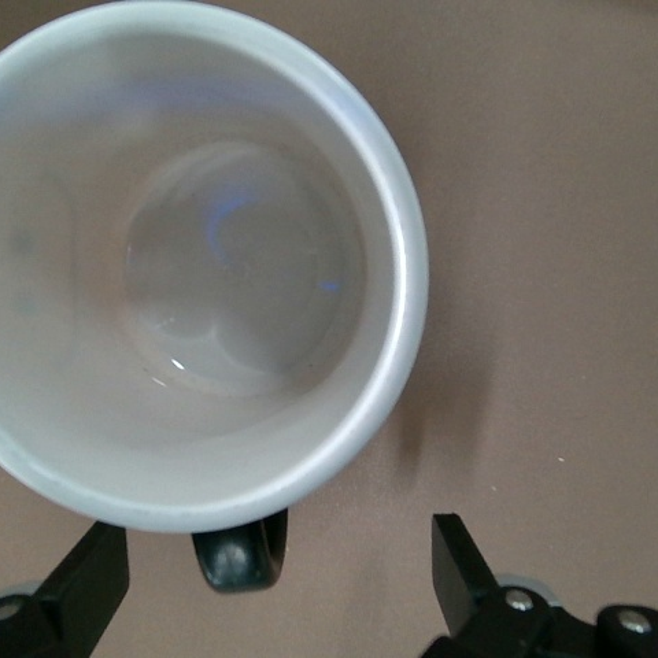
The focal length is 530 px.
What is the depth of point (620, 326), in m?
0.180
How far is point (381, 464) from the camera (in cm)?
18.7
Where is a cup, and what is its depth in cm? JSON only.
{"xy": [167, 261], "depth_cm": 17.9}
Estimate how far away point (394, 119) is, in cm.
17.2
